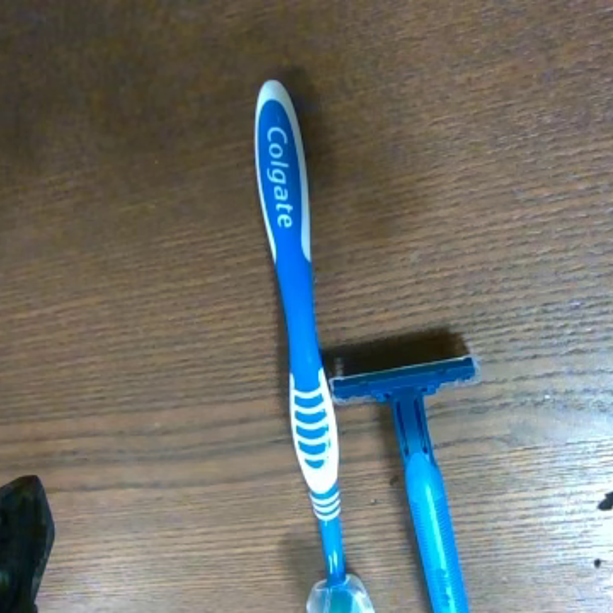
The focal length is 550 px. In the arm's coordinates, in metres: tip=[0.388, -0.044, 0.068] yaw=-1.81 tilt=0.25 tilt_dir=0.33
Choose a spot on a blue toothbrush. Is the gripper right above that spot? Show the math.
Blue toothbrush: at (281, 210)
Spot straight below the gripper: (345, 377)
Gap right in the image ≈ -0.018 m
Gap up in the image ≈ 0.047 m
Image right, in the arm's axes = (cos(yaw), sin(yaw)) = (cos(-1.81), sin(-1.81)) = (-0.237, -0.972)
Image up, in the arm's axes = (-sin(yaw), cos(yaw)) = (0.972, -0.237)
Move = gap right × image right + gap up × image up = -0.018 × (-0.237, -0.972) + 0.047 × (0.972, -0.237) = (0.050, 0.006) m
Goal = tip + move = (0.388, -0.044) + (0.050, 0.006) = (0.438, -0.038) m
Distance to move = √(0.050² + 0.006²) = 0.050 m
Lined up (within 0.02 m)? 0.050 ≥ 0.02, so no
